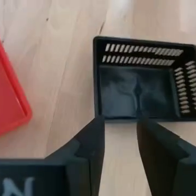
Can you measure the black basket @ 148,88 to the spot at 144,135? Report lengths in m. 0.197 meters
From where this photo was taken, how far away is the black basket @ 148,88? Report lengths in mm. 275 millimeters
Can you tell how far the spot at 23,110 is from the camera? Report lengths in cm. 22.3 centimeters
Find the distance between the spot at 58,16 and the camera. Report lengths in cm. 29.1 centimeters
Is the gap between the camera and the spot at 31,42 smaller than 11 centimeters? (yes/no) no
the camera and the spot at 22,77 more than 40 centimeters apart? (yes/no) no
